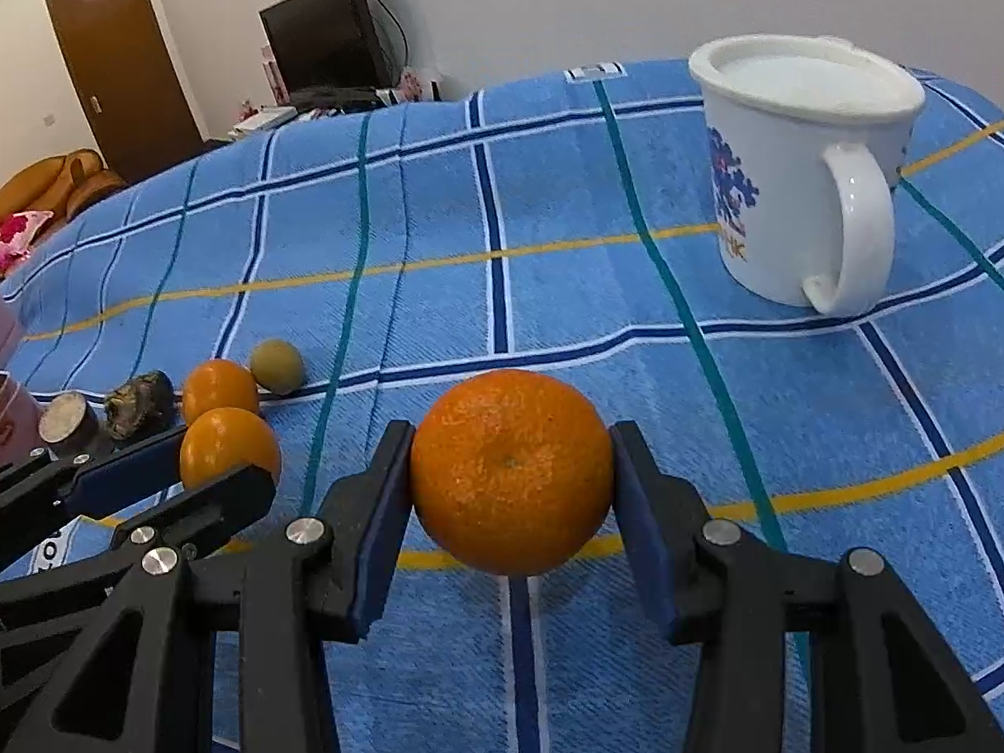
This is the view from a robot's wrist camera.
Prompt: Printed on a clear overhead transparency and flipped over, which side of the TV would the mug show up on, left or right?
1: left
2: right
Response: 1

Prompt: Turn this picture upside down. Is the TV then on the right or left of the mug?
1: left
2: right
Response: 2

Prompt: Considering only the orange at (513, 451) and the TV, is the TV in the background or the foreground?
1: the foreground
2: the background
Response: 2

